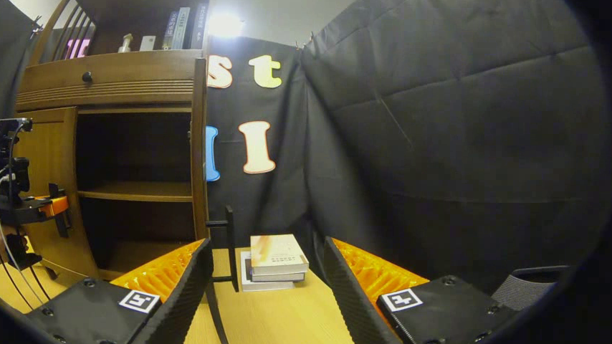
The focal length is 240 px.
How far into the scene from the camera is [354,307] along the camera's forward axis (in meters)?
0.089

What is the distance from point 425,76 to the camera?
605 mm

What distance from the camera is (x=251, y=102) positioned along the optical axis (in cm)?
124.3

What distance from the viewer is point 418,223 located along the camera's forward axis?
2.286 ft

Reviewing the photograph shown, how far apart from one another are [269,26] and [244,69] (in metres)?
0.592

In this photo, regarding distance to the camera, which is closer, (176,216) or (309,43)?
(176,216)

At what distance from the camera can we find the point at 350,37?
0.940 meters

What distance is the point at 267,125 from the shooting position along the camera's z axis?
129.5 centimetres

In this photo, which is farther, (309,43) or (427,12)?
(309,43)

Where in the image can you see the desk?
(266, 326)

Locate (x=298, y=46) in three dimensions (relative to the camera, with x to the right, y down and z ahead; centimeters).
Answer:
(-2.4, -104.6, 147.9)

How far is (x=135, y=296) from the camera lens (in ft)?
0.200

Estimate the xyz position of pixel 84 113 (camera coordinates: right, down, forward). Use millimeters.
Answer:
(-495, -133, 322)

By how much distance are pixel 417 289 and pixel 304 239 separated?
1310 millimetres

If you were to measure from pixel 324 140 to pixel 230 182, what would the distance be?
1.834 ft

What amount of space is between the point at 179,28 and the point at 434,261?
1.183 meters

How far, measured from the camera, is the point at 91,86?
1.045ft

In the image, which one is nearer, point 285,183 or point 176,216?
point 176,216
